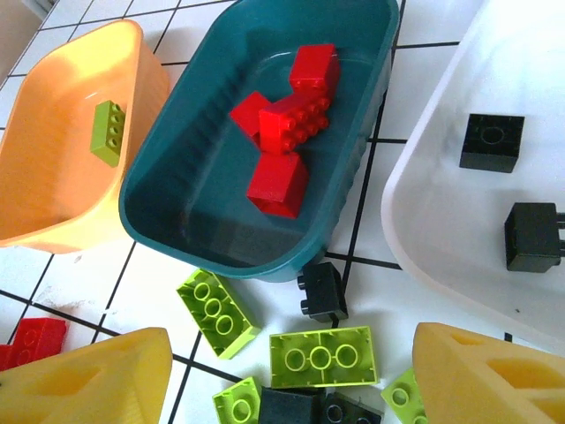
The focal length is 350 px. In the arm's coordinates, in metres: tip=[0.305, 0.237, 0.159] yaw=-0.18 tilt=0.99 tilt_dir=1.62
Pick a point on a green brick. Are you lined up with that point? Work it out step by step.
Green brick: at (336, 357)
Spot straight below the gripper: (363, 373)
Offset right in the picture ≈ -0.014 m
Offset up in the picture ≈ 0.010 m
Picture right, in the arm's axes = (cos(yaw), sin(yaw)) = (cos(-0.18), sin(-0.18)) = (0.984, -0.179)
Picture up, in the arm's axes = (-sin(yaw), cos(yaw)) = (0.179, 0.984)
Move = offset right × picture right + offset up × picture up = -0.014 × (0.984, -0.179) + 0.010 × (0.179, 0.984) = (-0.012, 0.012) m
Target = tip + move = (0.305, 0.237) + (-0.012, 0.012) = (0.293, 0.249) m
Distance to move = √((-0.012)² + 0.012²) = 0.017 m
Lined up (within 0.02 m)? 0.017 < 0.02, so yes
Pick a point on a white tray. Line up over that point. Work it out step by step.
White tray: at (446, 211)
Spot straight below the gripper: (363, 373)
Offset right in the picture ≈ 0.066 m
Offset up in the picture ≈ 0.099 m
Picture right, in the arm's axes = (cos(yaw), sin(yaw)) = (cos(-0.18), sin(-0.18)) = (0.984, -0.179)
Picture up, in the arm's axes = (-sin(yaw), cos(yaw)) = (0.179, 0.984)
Move = offset right × picture right + offset up × picture up = 0.066 × (0.984, -0.179) + 0.099 × (0.179, 0.984) = (0.083, 0.086) m
Target = tip + move = (0.305, 0.237) + (0.083, 0.086) = (0.388, 0.323) m
Distance to move = √(0.083² + 0.086²) = 0.120 m
Already lined up (within 0.02 m)? 0.120 ≥ 0.02, so no
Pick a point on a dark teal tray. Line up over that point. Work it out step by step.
Dark teal tray: at (185, 207)
Spot straight below the gripper: (363, 373)
Offset right in the picture ≈ -0.140 m
Offset up in the picture ≈ 0.141 m
Picture right, in the arm's axes = (cos(yaw), sin(yaw)) = (cos(-0.18), sin(-0.18)) = (0.984, -0.179)
Picture up, in the arm's axes = (-sin(yaw), cos(yaw)) = (0.179, 0.984)
Move = offset right × picture right + offset up × picture up = -0.140 × (0.984, -0.179) + 0.141 × (0.179, 0.984) = (-0.113, 0.164) m
Target = tip + move = (0.305, 0.237) + (-0.113, 0.164) = (0.192, 0.401) m
Distance to move = √((-0.113)² + 0.164²) = 0.199 m
Already lined up (within 0.02 m)? 0.199 ≥ 0.02, so no
